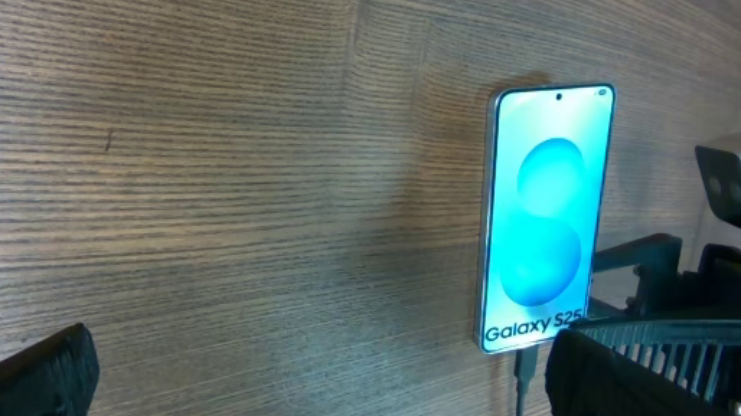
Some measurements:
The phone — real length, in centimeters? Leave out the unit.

14.5

